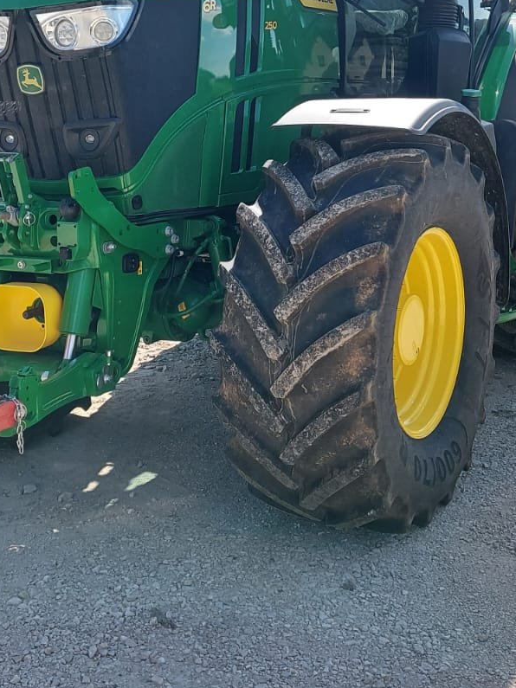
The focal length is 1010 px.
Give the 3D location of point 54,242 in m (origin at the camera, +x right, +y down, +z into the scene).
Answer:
(-0.71, -0.36, 3.53)

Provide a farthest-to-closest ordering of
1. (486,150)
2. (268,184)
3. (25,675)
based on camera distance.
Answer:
(486,150)
(268,184)
(25,675)

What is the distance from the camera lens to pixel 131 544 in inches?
137

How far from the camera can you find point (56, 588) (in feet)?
10.6

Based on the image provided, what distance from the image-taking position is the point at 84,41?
11.2 ft

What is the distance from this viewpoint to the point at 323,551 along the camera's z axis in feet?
11.2

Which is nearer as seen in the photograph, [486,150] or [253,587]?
[253,587]

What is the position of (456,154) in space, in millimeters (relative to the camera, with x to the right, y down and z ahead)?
(707, -672, 3528)

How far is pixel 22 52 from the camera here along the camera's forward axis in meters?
3.51

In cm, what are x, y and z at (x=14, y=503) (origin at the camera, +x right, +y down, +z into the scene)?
(-90, 58, 386)

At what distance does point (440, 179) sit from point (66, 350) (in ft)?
4.63

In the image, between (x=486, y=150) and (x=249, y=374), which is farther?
(x=486, y=150)

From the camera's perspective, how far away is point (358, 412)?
3042mm

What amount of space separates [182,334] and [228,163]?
69 centimetres

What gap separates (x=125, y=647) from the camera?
9.55 feet

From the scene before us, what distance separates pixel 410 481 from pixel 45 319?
1.36 m

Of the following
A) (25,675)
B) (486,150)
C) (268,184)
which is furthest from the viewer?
(486,150)

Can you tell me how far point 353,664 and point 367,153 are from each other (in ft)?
5.09

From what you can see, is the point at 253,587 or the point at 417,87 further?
the point at 417,87

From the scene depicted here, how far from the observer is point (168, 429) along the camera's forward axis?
178 inches

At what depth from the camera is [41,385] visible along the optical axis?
335 centimetres

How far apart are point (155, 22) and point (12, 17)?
1.67 ft

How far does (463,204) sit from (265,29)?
105cm
